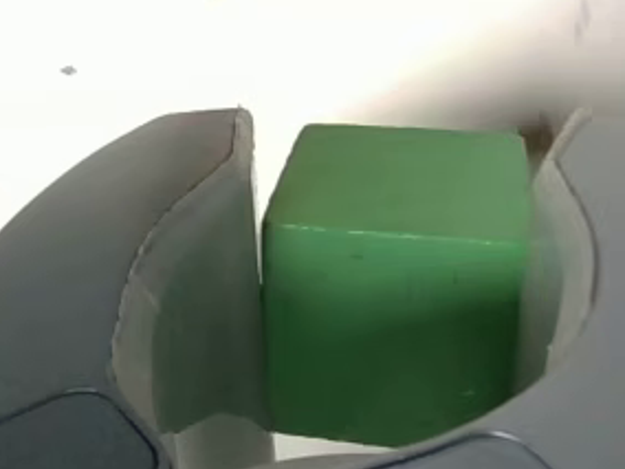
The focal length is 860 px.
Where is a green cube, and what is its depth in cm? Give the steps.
Location: (417, 307)
Edge pixels: (265, 280), (518, 291)
Apparent size = √((518 − 265)² + (291 − 280)²) = 253 px
Actual size ≈ 3.3 cm
Depth = focal length × actual size ÷ apparent size = 860 × 3.3 ÷ 253 = 11.2 cm
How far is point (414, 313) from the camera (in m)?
0.112
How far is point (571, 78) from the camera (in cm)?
24.9
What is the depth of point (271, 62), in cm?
26.3
